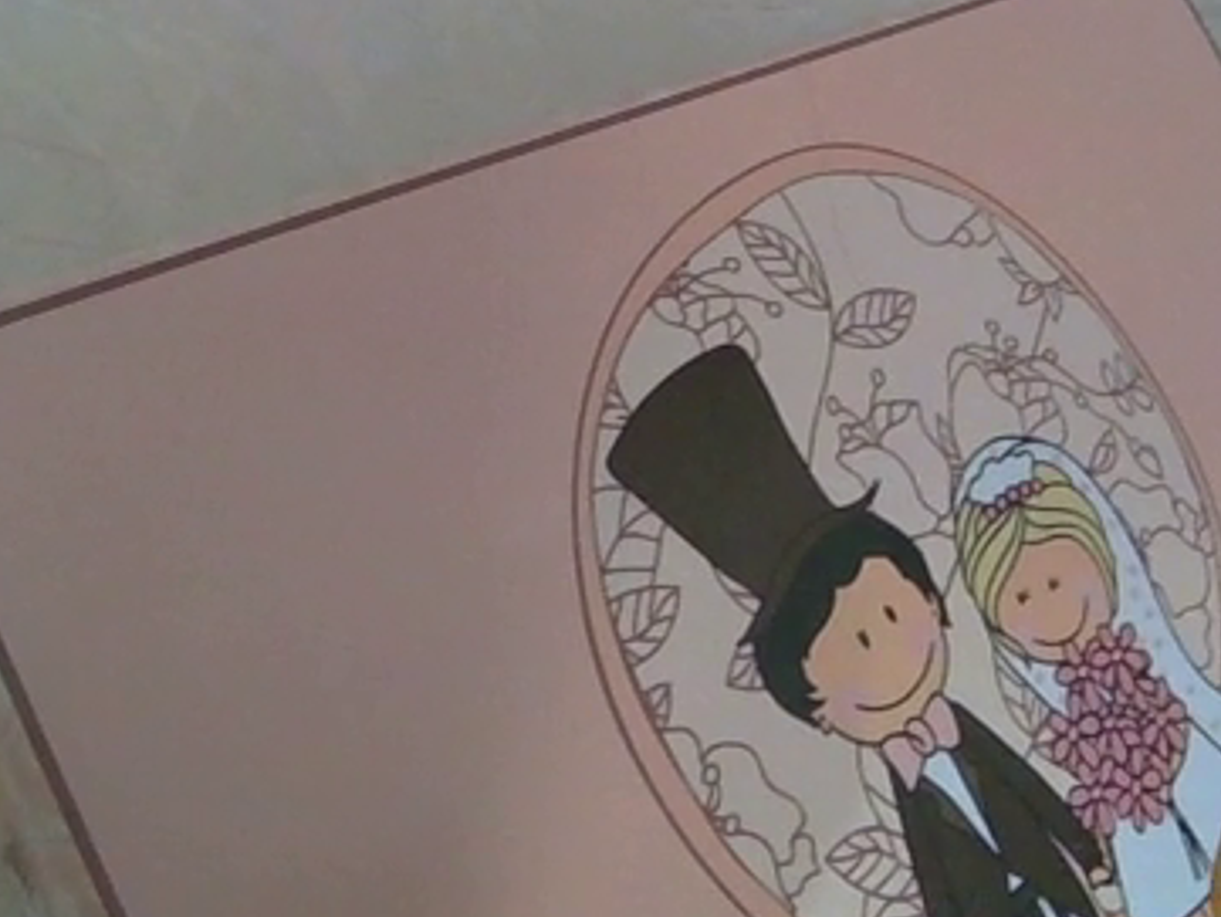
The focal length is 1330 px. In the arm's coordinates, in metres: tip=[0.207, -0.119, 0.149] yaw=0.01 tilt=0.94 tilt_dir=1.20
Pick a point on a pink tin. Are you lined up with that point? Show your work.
Pink tin: pixel (319, 644)
Spot straight below the gripper: (322, 862)
Error right in the image ≈ -0.002 m
Error up in the image ≈ 0.021 m
Image right, in the arm's axes = (cos(yaw), sin(yaw)) = (cos(0.01), sin(0.01)) = (1.000, 0.010)
Image up, in the arm's axes = (-sin(yaw), cos(yaw)) = (-0.010, 1.000)
Move = error right × image right + error up × image up = -0.002 × (1.000, 0.010) + 0.021 × (-0.010, 1.000) = (-0.002, 0.021) m
New position = tip + move = (0.207, -0.119) + (-0.002, 0.021) = (0.205, -0.098) m
Length of the move = √((-0.002)² + 0.021²) = 0.021 m
Lined up (within 0.02 m)? 0.021 ≥ 0.02, so no
